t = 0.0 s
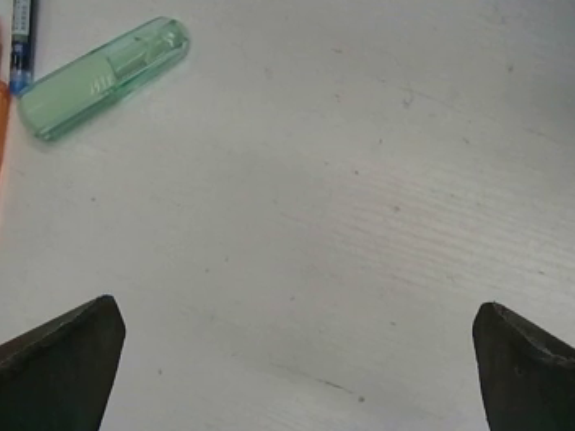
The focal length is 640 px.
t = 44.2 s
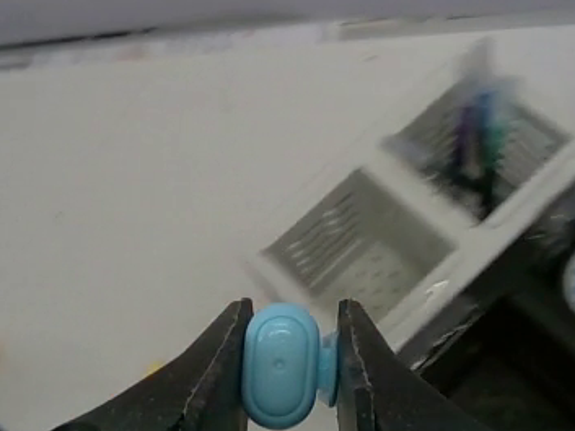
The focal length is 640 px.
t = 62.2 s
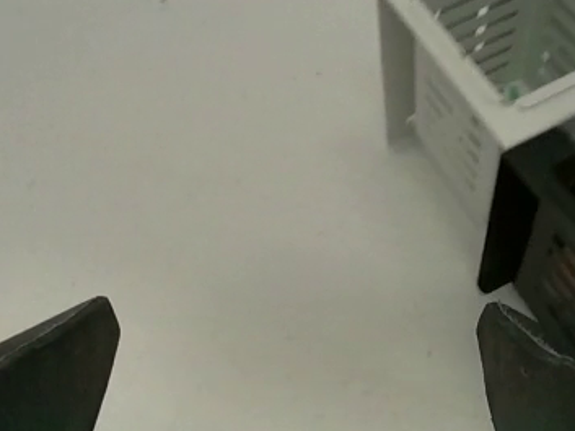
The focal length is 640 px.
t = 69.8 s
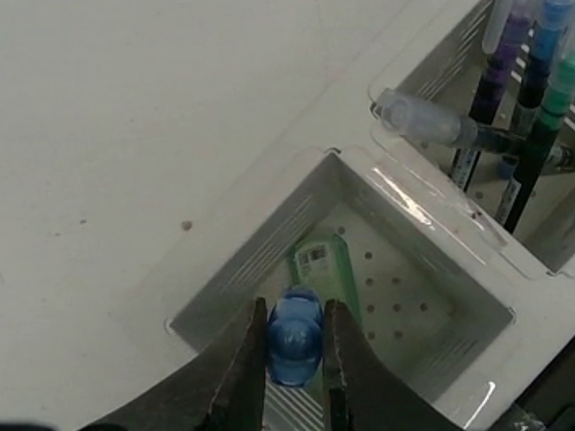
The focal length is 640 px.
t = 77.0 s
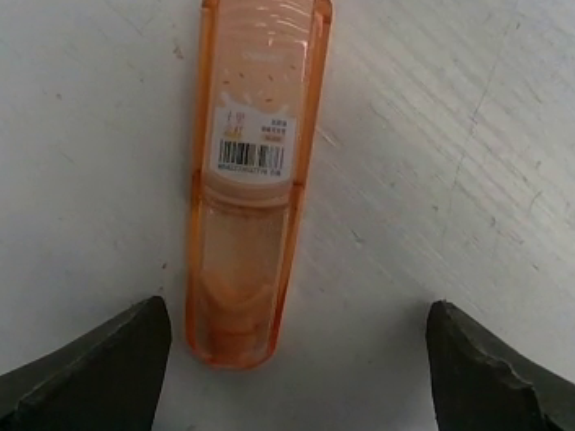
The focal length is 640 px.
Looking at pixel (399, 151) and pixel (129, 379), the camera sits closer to pixel (129, 379).
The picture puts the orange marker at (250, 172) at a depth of 13.2 cm.
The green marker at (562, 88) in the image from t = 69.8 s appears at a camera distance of 20.9 cm.
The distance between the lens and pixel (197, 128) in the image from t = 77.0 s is 13.7 cm.
